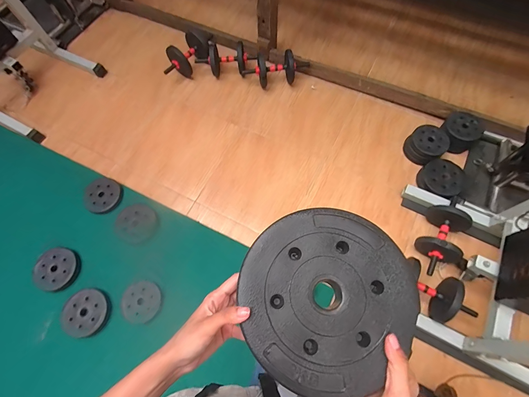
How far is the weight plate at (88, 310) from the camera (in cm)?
115.9
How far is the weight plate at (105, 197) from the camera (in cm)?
137.7
